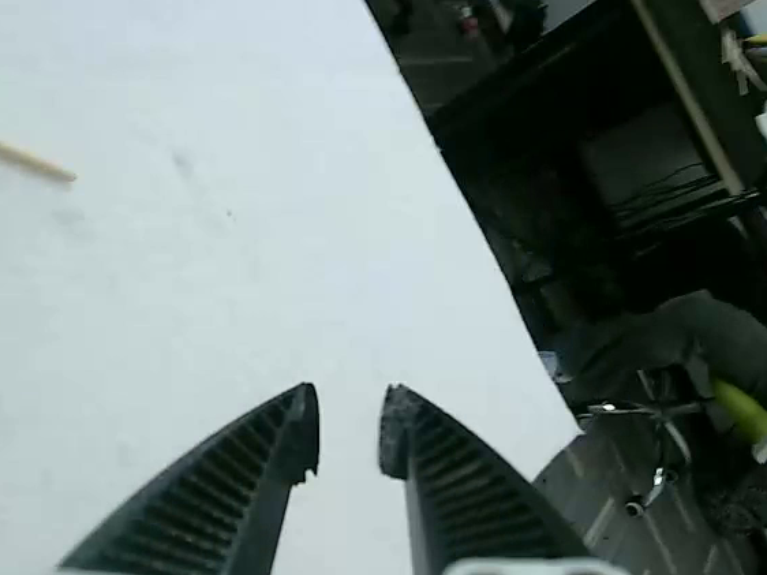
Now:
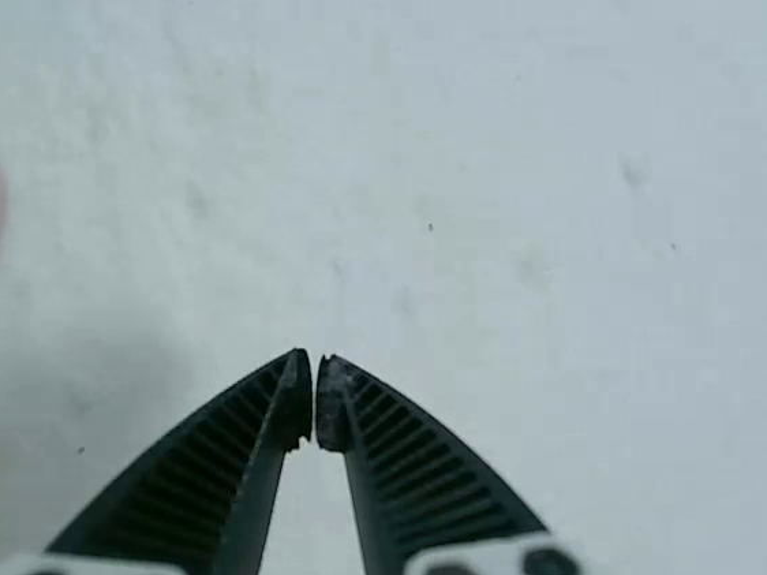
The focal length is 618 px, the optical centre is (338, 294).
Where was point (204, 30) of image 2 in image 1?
out of view
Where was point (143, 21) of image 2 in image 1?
out of view
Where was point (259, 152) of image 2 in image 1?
out of view
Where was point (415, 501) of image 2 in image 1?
on the gripper
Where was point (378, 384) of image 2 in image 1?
on the gripper
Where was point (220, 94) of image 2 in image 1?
out of view
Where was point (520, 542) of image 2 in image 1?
on the gripper
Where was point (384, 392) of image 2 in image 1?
on the gripper
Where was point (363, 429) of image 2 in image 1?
on the gripper
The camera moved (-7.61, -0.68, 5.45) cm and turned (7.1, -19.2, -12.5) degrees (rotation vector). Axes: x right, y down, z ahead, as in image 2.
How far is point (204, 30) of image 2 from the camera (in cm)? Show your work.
In image 1: out of view, so can't triangulate
Depth by eye ≈ 17.9 cm
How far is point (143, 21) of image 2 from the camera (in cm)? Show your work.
In image 1: out of view, so can't triangulate
Depth by eye ≈ 17.1 cm
